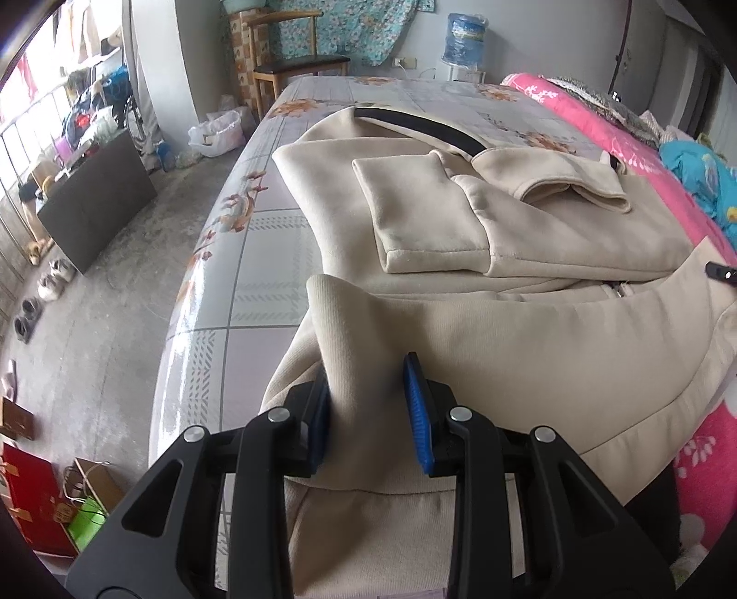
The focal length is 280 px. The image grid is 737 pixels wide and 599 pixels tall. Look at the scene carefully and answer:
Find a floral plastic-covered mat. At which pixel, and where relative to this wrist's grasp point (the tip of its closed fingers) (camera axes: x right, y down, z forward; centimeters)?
(249, 277), offset (-7.5, -4.5, 3.3)

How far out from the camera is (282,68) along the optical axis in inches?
36.43

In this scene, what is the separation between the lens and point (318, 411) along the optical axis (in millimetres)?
84

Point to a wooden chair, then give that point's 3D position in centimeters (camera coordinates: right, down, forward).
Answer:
(290, 60), at (-41.8, -122.4, 106.4)

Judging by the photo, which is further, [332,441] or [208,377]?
[208,377]

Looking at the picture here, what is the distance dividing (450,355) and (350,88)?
1.699 ft

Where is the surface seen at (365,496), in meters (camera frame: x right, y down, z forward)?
(-0.002, 0.081, 0.092)

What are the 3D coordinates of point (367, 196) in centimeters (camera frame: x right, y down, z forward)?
(-0.2, -6.5, 17.9)

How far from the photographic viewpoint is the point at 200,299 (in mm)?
156

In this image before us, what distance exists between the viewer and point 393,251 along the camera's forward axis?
14.7 cm

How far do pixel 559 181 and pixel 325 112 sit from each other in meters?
0.31

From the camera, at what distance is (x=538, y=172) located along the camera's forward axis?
0.19 meters

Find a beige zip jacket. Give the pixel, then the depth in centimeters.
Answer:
(530, 337), 12.6 centimeters

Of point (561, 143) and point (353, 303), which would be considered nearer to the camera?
point (353, 303)

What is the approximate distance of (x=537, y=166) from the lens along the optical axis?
19.9 centimetres

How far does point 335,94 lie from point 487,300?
45.3cm

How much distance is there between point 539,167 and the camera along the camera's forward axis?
0.20 meters

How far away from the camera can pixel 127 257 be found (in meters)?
0.82

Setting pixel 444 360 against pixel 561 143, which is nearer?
pixel 444 360

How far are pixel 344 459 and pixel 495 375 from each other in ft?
0.25
